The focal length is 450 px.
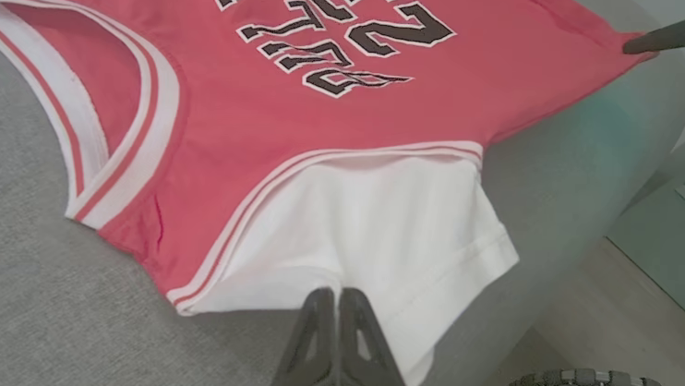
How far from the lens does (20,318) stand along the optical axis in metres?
0.17

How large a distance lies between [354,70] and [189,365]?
20.1cm

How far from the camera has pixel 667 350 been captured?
760 mm

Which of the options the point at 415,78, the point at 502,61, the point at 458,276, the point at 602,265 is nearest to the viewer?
the point at 458,276

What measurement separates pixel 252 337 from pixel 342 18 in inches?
9.19

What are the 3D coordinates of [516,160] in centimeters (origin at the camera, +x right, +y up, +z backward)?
(12.8, 2.3, -34.1)

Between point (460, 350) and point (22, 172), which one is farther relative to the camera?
point (460, 350)

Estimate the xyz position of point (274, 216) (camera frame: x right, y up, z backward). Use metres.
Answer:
(-0.024, -0.008, -0.159)

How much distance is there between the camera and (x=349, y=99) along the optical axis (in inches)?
10.79

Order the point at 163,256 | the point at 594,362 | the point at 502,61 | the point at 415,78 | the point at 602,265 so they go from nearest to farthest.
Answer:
the point at 163,256
the point at 415,78
the point at 502,61
the point at 594,362
the point at 602,265

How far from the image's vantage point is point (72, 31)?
0.26 m

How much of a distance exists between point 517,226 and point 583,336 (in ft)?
1.78

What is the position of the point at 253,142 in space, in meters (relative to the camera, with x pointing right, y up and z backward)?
(-0.044, 0.024, -0.229)

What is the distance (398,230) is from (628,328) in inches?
31.96

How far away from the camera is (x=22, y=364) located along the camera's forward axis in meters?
0.16

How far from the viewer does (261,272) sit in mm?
141

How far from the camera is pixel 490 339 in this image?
0.27 metres

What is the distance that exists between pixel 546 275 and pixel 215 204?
0.756 ft

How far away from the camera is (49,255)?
18.8 centimetres

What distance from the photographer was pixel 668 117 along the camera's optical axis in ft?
1.59

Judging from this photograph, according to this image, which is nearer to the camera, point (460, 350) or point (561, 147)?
point (460, 350)

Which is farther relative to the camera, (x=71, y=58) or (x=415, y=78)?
(x=415, y=78)

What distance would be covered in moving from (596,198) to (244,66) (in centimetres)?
29.0
